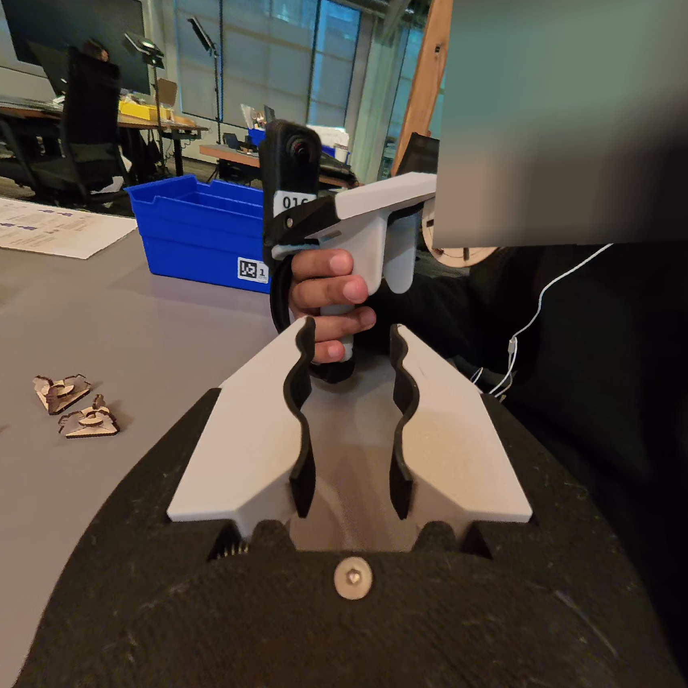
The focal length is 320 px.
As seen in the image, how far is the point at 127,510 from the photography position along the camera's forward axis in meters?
0.064

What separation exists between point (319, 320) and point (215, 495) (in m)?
0.164

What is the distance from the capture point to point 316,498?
8.33 inches

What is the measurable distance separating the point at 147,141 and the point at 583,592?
510.2cm

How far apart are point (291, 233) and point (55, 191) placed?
2.252 meters

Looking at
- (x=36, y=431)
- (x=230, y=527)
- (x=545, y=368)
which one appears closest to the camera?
(x=230, y=527)

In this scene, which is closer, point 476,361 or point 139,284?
point 476,361

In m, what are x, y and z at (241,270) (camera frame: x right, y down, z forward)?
(-0.136, -0.099, 0.449)

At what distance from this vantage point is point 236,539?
0.062 m

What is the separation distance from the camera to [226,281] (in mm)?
458

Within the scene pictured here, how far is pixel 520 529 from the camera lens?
58 millimetres

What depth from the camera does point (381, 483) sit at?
23.0 cm

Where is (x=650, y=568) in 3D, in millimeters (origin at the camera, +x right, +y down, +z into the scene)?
(178, 130, 175)

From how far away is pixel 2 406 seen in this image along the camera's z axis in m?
0.231

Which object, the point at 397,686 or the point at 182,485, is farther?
the point at 182,485

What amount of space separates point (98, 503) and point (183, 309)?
244 mm

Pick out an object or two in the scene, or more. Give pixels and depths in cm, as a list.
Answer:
- paper sheet [43, 226]: 51.4 cm
- grey table [118, 347]: 30.8 cm
- blue bin [198, 230]: 41.5 cm

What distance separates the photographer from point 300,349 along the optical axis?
114 millimetres
